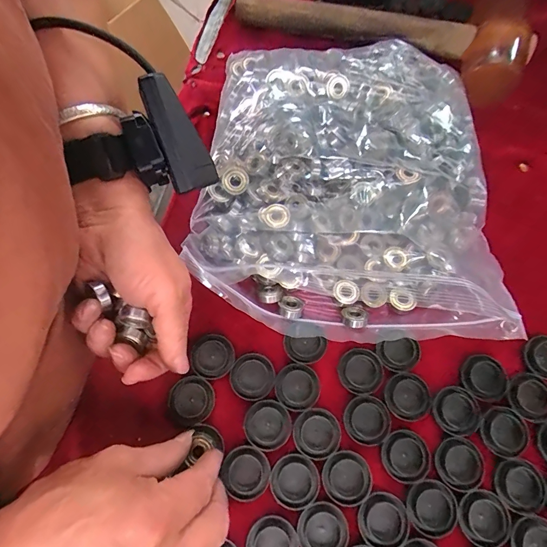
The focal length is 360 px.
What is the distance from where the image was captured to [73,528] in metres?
0.161

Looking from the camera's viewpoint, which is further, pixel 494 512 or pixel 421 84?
pixel 421 84

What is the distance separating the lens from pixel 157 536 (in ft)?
0.539

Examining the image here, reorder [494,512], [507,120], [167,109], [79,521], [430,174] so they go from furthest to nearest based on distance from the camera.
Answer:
[507,120]
[430,174]
[494,512]
[167,109]
[79,521]

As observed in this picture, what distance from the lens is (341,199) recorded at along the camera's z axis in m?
0.294

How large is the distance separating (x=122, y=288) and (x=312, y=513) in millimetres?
190

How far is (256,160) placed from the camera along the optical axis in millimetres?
293

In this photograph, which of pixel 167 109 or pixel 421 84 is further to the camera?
pixel 421 84

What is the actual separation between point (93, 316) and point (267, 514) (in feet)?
0.561

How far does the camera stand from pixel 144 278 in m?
0.206

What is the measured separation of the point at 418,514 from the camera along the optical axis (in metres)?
0.237

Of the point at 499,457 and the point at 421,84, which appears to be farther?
the point at 421,84

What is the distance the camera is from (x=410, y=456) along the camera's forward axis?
0.250 metres

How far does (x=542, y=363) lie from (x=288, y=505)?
0.696ft

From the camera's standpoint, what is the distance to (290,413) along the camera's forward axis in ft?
0.851

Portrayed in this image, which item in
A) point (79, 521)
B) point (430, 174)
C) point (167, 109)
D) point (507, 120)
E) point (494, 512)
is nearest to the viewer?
point (79, 521)

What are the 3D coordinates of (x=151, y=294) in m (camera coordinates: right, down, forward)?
(-0.071, 0.012, 0.210)

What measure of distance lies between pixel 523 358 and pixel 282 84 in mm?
289

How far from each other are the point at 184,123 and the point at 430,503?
0.958 feet

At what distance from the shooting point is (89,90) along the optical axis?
0.219 meters

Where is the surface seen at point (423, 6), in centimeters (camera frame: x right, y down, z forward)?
(15.8, -28.2, 38.2)

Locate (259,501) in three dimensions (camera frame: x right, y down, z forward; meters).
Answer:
(-0.010, 0.153, 0.242)

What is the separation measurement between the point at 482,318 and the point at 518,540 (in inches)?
5.60
